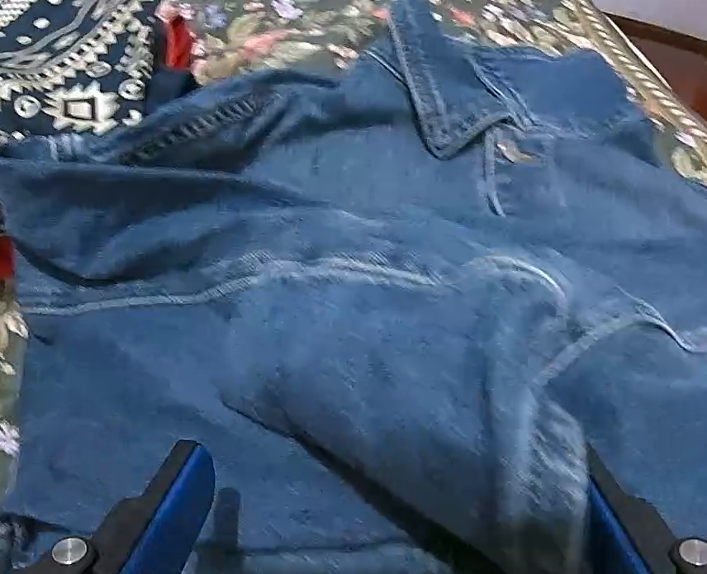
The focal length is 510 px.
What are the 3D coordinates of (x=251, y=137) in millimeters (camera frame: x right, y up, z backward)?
(-53, 78, -252)

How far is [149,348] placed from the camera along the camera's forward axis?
178mm

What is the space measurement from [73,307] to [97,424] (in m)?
0.063

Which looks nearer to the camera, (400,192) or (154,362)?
(154,362)

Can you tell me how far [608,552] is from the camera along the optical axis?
7.6 centimetres

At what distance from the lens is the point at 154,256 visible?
7.95 inches

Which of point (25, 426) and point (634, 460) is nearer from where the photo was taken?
point (634, 460)

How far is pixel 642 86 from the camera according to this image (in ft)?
1.413

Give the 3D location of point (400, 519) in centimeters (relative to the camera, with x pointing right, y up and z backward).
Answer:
(1.3, -6.7, -13.6)

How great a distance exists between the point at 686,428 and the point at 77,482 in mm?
216

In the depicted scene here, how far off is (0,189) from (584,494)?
0.232 m

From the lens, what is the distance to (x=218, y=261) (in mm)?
194

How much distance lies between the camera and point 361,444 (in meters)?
0.118

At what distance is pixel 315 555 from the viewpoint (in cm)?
13.1

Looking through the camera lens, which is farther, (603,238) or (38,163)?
(603,238)

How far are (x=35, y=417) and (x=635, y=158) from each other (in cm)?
36.4

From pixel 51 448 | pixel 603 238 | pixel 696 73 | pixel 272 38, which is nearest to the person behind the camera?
pixel 51 448

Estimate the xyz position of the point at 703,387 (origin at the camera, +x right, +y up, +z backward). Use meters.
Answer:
(0.127, -0.035, -0.150)

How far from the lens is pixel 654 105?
1.329 ft

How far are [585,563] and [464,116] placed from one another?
0.792 ft

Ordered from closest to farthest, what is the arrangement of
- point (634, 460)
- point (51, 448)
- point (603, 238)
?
point (634, 460) → point (51, 448) → point (603, 238)

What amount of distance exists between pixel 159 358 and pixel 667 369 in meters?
0.181

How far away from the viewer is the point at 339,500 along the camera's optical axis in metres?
0.142
